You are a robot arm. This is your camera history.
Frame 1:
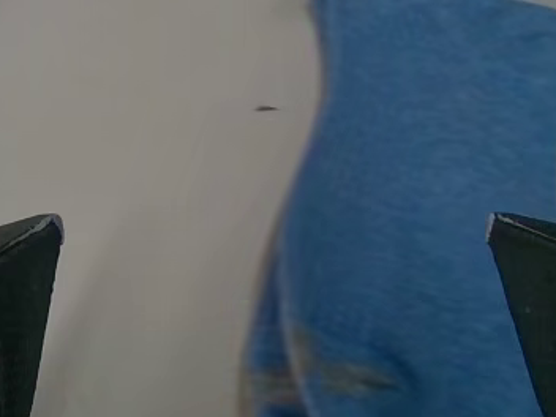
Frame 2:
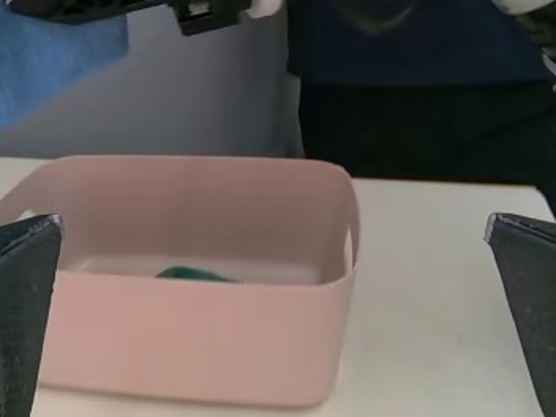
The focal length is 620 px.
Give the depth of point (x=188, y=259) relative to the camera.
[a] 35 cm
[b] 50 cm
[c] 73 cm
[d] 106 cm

b

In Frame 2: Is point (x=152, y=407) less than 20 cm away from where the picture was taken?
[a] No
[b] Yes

a

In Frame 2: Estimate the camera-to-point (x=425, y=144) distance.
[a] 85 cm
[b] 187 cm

a

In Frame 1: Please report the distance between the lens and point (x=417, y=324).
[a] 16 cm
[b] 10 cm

a

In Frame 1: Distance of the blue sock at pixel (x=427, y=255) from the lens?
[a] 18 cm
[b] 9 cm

a

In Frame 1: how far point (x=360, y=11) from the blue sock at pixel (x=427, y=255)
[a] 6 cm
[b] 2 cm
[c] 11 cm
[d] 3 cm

c

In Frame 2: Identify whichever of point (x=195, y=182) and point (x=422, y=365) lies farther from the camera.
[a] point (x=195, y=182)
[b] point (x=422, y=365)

a

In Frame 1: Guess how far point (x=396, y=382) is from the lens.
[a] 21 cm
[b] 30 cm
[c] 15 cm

c

